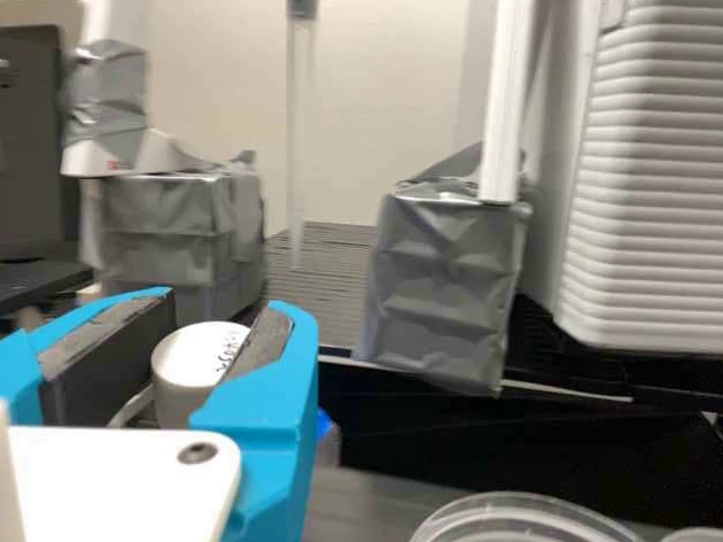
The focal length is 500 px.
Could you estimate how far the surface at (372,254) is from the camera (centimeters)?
Estimated at 30.6 cm.
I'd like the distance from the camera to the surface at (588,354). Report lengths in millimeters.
353 mm or so.
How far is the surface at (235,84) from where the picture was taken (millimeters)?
812 mm, roughly.
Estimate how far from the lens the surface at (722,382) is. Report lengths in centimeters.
32.3 cm or so.
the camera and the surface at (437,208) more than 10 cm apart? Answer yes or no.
yes
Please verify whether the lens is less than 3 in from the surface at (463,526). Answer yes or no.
no
